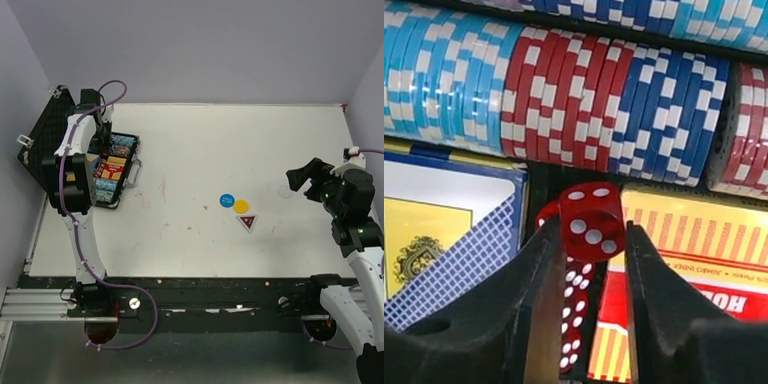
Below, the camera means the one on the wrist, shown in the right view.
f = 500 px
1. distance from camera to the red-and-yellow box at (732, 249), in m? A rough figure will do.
approximately 0.17 metres
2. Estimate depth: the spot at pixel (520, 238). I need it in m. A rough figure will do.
approximately 0.18 metres
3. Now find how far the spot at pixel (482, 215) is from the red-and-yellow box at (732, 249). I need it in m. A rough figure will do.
approximately 0.09 metres
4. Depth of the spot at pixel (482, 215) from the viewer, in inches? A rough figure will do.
approximately 7 inches
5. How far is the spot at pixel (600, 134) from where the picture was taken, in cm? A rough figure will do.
approximately 13 centimetres
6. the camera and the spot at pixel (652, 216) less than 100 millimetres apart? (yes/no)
no
